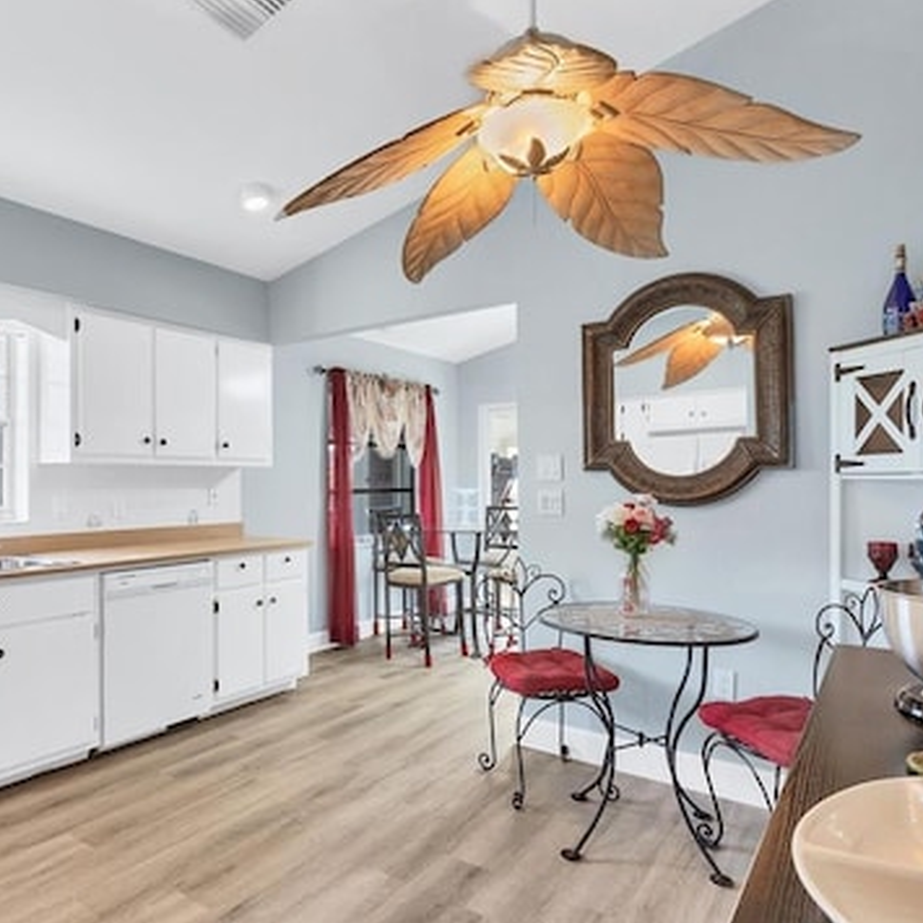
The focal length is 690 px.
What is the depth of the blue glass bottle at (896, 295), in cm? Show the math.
Opposite edges: (904, 244), (887, 335)
True span ≈ 31.7 cm
Span in the image = sqrt((904 - 887)^2 + (335 - 244)^2) = 93 px
Distance from the camera = focal length * true span / span in the image = 690 * 31.7 / 93 = 235.2 cm
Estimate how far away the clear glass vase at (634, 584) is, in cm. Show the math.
Opposite edges: (633, 555), (633, 614)
True span ≈ 22.4 cm
Span in the image = 614 - 555 = 59 px
Distance from the camera = focal length * true span / span in the image = 690 * 22.4 / 59 = 262.0 cm
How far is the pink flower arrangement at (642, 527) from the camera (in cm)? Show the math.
Opposite edges: (602, 538), (665, 512)
True span ≈ 25.5 cm
Span in the image = sqrt((665 - 602)^2 + (538 - 512)^2) = 68 px
Distance from the camera = focal length * true span / span in the image = 690 * 25.5 / 68 = 258.8 cm
